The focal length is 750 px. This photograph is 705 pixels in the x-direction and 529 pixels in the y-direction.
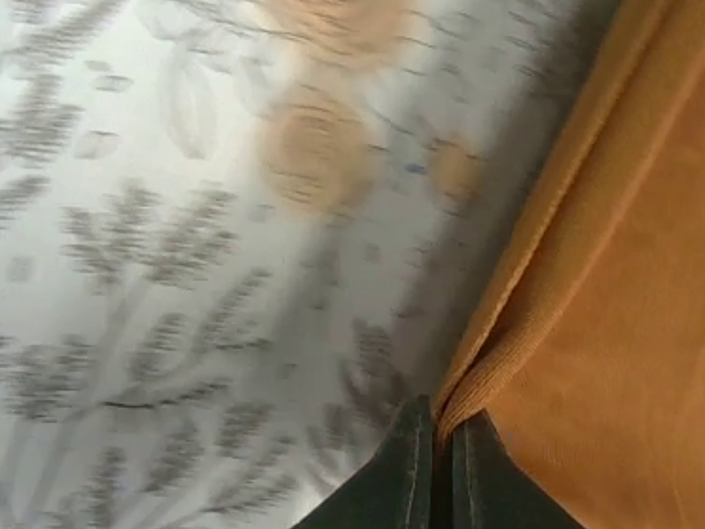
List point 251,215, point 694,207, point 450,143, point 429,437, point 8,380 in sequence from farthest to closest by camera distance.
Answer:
point 694,207
point 450,143
point 251,215
point 8,380
point 429,437

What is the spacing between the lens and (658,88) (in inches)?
7.33

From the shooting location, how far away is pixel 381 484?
9.7 cm

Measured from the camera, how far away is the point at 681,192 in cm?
22.8

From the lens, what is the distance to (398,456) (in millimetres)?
108

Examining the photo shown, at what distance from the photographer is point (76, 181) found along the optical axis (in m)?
0.161

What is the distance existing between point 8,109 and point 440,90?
99mm

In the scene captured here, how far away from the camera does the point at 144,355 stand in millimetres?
167

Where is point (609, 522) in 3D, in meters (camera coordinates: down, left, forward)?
(0.080, -0.079, 0.217)

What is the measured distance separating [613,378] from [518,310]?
8.1 cm

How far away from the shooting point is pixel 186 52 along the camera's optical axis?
6.68 inches

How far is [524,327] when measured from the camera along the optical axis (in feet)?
0.489

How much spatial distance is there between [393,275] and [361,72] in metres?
0.051

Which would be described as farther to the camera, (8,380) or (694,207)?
(694,207)

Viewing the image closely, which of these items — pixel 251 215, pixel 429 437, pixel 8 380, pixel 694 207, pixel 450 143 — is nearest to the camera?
pixel 429 437

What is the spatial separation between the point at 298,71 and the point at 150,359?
2.90 inches

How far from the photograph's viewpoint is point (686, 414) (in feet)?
0.768

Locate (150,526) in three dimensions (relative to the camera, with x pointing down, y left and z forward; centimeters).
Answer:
(5.8, 4.4, 16.7)

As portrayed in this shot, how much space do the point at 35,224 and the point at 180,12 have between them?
5.4cm

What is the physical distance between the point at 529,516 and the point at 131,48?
12.8 cm

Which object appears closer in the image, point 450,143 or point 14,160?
point 14,160

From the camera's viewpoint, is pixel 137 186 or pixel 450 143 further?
pixel 450 143

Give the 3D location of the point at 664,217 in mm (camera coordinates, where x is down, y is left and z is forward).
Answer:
(-15, -98, 225)
